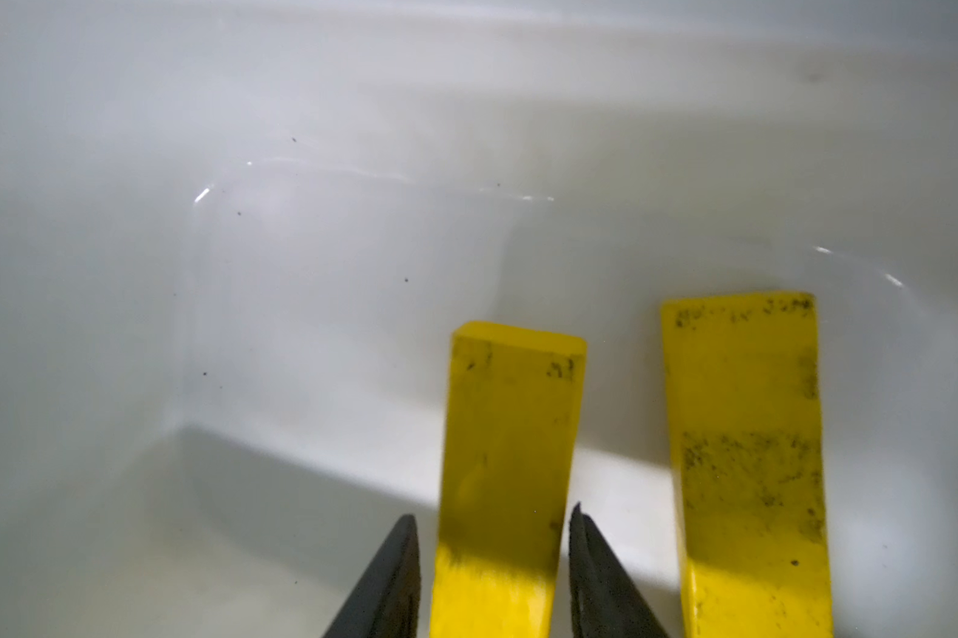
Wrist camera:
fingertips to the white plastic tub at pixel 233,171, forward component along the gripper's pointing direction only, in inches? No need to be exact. about 3 inches
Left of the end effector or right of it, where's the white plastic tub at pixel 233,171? left
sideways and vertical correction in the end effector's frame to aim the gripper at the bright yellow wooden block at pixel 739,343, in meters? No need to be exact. 0.06 meters to the right, 0.04 meters up
